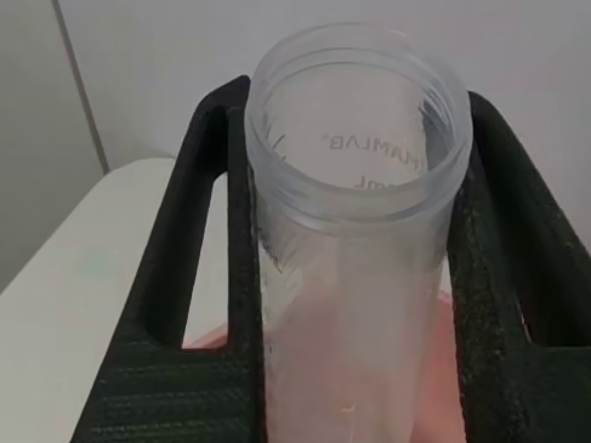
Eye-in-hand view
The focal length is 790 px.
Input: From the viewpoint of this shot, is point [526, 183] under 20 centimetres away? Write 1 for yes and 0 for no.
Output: 1
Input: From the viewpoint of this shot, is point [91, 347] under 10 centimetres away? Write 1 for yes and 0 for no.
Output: 0
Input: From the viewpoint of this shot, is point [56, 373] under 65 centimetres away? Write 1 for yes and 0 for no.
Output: 1
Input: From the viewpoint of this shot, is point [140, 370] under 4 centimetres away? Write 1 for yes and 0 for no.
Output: 0
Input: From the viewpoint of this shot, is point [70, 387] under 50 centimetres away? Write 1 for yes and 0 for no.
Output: 1
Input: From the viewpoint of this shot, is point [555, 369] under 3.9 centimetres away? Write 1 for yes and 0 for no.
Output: 0
